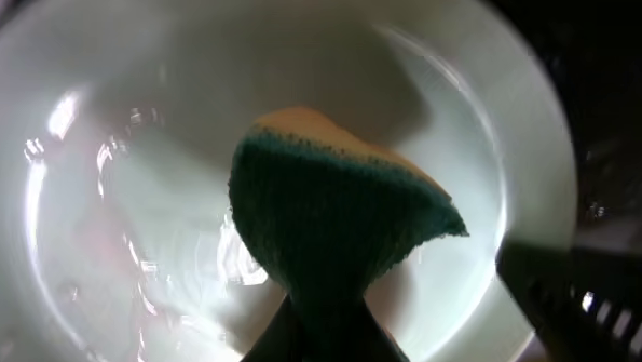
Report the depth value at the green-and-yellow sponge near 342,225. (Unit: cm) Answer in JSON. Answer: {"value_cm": 7.8}
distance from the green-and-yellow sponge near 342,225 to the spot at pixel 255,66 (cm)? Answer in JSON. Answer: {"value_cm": 5.4}
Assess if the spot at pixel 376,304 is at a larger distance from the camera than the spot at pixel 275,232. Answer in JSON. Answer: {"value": true}
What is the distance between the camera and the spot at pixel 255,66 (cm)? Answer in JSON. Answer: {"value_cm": 10.1}
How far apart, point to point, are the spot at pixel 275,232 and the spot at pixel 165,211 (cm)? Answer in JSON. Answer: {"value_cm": 5.2}
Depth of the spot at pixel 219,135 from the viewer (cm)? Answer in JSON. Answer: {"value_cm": 10.5}
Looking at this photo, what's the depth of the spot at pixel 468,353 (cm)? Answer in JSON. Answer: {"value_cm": 14.2}
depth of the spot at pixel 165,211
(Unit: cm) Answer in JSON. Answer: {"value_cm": 11.3}
